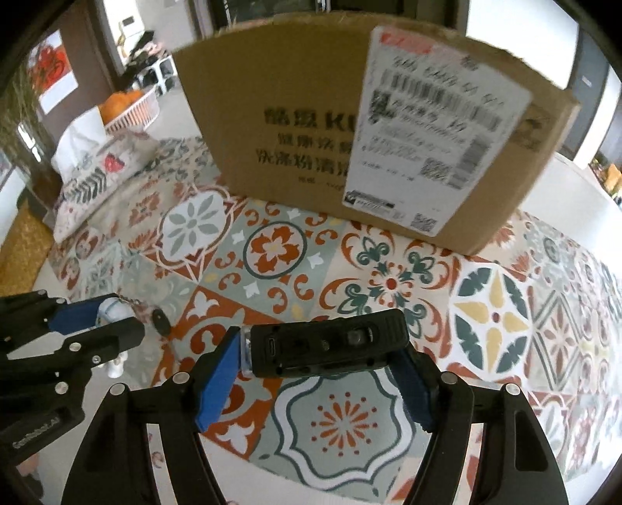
- For this photo, is the surface at (365,162) or the surface at (365,67) closer to the camera?
= surface at (365,67)
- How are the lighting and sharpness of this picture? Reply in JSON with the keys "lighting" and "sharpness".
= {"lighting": "bright, with some washed-out areas in the background", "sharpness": "slightly soft, with the small label print hard to read"}
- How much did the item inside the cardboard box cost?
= Can't tell from the photo.
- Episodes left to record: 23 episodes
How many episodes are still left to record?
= There are 23 episodes left to record.
- Has the patterned worktop near (494,311) got more than 22 cm of space between it and the camera?
= no
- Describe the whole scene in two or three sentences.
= A brown cardboard box with a white shipping label sits on a surface covered in a colourful tile pattern. Black gripper parts reach in from the bottom and left, and a tissue pack with a leaf design lies at the left. Behind it is a light basket holding orange round items, with a bright room beyond.
- How far does the camera sit from the cardboard box near (311,136)? Answer in centimeters. Leave out the unit.
= 12.9
